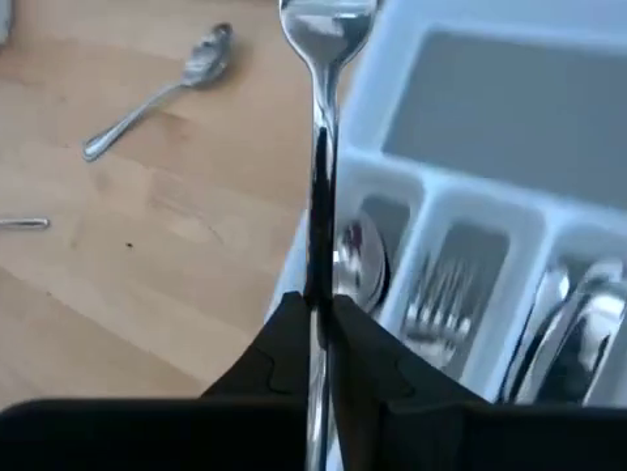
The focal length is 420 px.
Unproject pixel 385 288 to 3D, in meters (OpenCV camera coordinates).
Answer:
(0.040, 0.030, 0.241)

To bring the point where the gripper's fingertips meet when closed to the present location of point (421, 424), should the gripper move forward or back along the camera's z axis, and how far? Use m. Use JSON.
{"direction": "back", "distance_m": 0.058}

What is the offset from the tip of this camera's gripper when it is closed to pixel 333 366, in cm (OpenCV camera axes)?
(0.3, 0.8, -2.1)

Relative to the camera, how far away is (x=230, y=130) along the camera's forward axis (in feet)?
1.08

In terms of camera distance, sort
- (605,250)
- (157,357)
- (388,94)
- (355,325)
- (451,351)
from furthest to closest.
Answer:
(157,357)
(388,94)
(451,351)
(605,250)
(355,325)

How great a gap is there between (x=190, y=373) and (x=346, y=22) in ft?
0.89

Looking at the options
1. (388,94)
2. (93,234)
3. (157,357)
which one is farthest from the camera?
(93,234)

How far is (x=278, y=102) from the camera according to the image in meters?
0.32

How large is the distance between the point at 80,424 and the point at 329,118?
0.10m

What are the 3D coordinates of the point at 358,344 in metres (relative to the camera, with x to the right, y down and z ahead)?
(0.008, 0.020, 0.077)

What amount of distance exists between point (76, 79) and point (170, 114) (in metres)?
0.13

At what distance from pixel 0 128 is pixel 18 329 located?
215mm

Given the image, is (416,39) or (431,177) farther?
(416,39)

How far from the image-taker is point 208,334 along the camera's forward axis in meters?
0.31

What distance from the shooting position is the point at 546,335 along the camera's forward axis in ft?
0.71

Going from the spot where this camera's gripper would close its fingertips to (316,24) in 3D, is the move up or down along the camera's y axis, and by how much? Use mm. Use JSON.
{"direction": "up", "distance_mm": 76}

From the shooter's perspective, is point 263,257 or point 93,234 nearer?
point 263,257

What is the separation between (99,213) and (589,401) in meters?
0.37

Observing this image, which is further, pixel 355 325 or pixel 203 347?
pixel 203 347

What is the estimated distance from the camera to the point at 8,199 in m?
0.40

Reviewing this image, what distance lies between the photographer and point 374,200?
9.78 inches

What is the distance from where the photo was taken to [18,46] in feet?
1.40

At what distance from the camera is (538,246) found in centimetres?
21.2

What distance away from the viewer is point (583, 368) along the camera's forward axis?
0.696 feet

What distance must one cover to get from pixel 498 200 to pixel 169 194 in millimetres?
243

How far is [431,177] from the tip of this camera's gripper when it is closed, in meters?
0.14

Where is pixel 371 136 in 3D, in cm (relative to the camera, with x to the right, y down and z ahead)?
(3.7, -6.5, 28.2)
